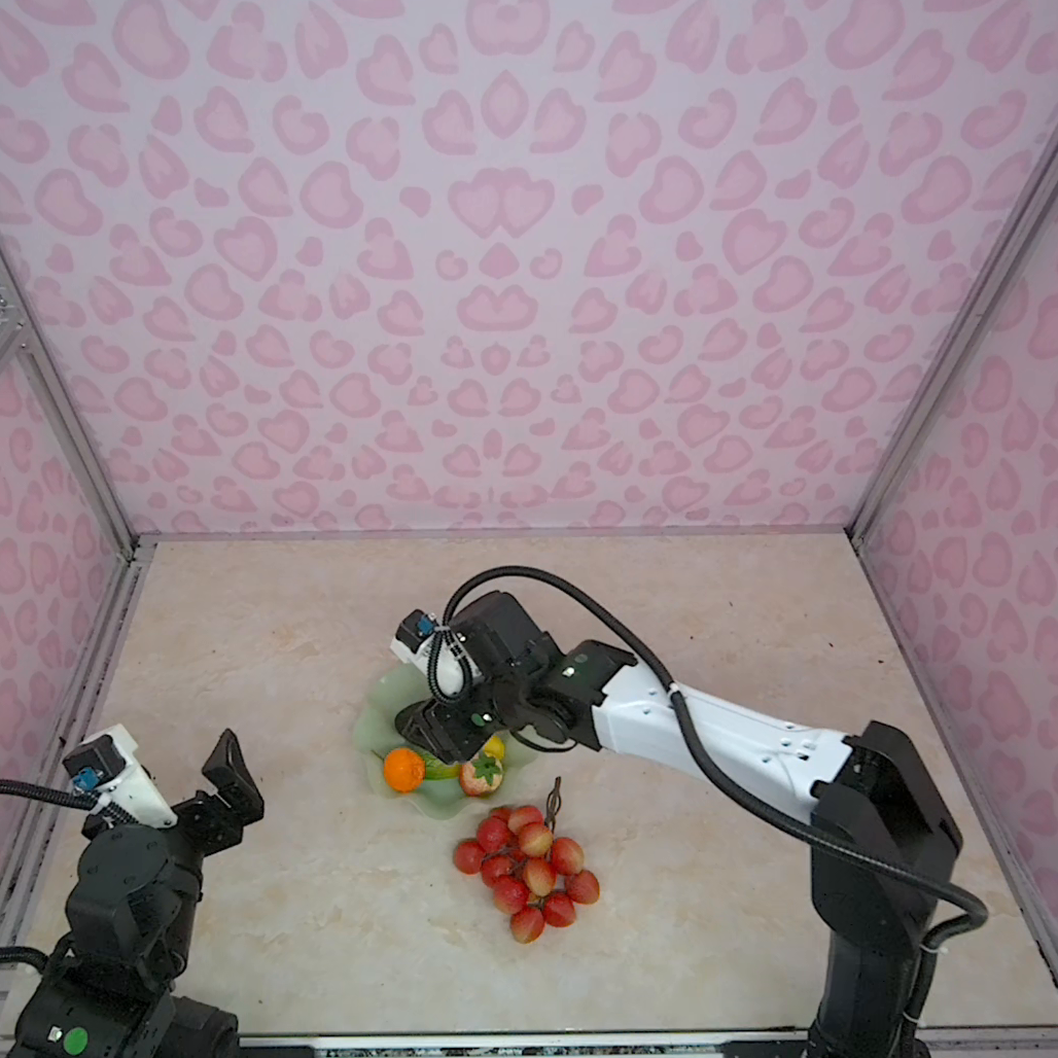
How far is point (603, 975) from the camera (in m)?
0.820
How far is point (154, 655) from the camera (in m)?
1.091
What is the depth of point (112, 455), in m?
1.153
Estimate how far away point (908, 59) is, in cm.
78.2
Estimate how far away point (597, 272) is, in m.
0.950
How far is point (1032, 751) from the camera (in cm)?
93.7
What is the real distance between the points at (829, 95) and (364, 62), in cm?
48.8
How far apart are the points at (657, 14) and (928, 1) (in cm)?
26.3
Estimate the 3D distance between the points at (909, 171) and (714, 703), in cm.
70.6
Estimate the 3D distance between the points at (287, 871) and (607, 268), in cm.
81.9
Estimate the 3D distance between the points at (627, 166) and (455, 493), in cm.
50.7
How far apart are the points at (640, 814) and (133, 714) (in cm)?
67.3
